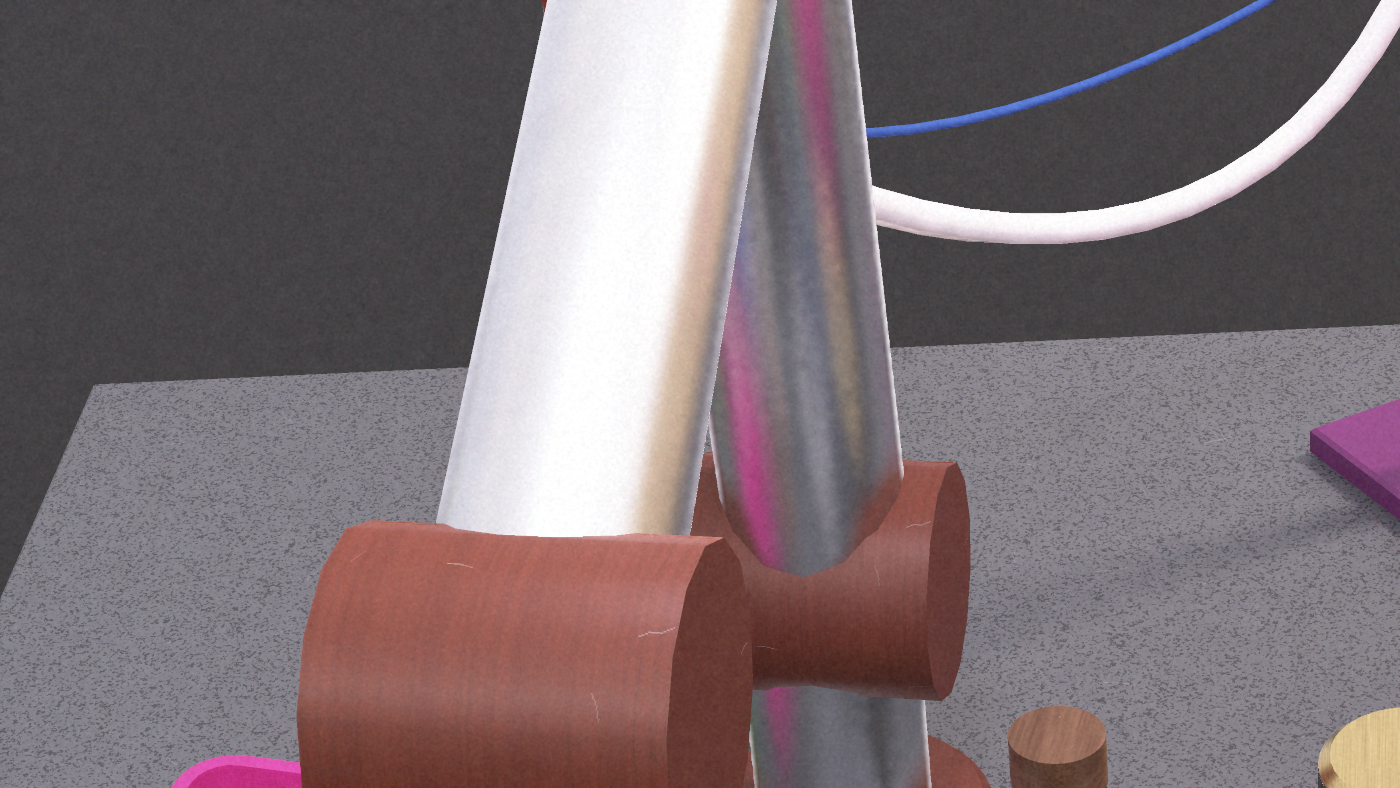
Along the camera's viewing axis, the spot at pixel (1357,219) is 10 ft out.
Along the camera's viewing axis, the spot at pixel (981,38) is 12 ft out.
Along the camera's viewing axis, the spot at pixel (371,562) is 3 ft out.
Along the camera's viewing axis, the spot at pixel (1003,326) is 10 ft out.
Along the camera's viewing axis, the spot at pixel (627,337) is 3 ft out.
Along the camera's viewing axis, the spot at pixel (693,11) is 3 ft out.
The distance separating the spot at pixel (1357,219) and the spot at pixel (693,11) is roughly 7 ft.
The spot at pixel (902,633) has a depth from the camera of 4 ft.
